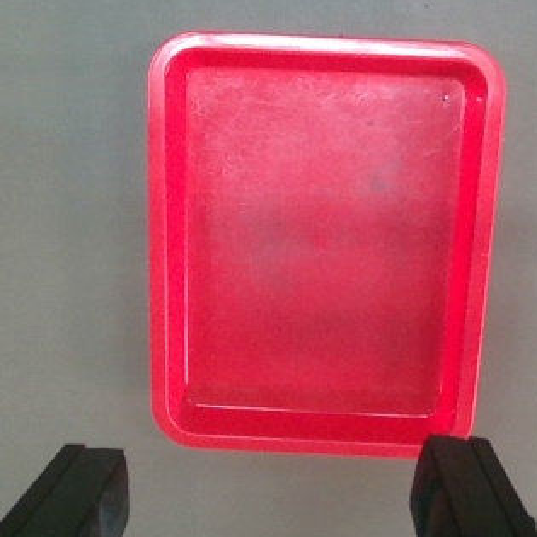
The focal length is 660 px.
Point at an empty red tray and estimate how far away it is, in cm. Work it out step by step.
Pixel: (323, 242)
Endpoints: (311, 452), (329, 38)
Apparent size = √((329 - 311)² + (452 - 38)²) = 414 px
Physical size ≈ 33.0 cm
Distance = focal length · physical size / apparent size = 660 · 33.0 / 414 = 52.6 cm
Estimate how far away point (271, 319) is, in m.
0.55
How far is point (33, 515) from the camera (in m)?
0.14
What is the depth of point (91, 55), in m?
0.51
